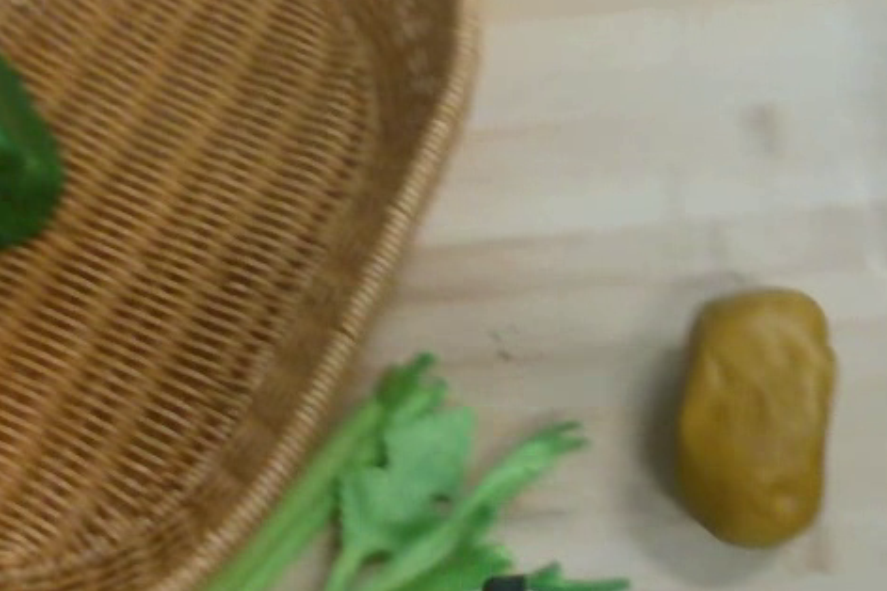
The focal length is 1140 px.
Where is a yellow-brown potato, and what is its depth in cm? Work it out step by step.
Position in the image: (761, 360)
Endpoints: (741, 544), (768, 291)
Apparent size = sqrt((768 - 741)^2 + (544 - 291)^2) = 254 px
Physical size: about 8.8 cm
Depth = focal length * physical size / apparent size = 1140 * 8.8 / 254 = 39.5 cm
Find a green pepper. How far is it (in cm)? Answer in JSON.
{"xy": [21, 157], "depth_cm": 40.2}
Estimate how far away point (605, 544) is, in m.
0.413
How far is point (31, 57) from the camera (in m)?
0.458
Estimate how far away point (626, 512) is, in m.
0.416
